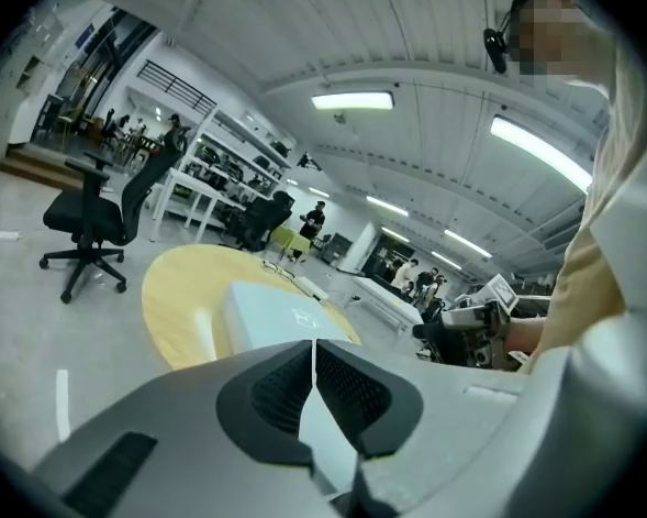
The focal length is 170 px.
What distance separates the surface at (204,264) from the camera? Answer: roughly 371 mm
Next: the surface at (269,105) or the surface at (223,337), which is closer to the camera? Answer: the surface at (223,337)
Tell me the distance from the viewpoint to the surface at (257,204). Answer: roughly 2148 mm
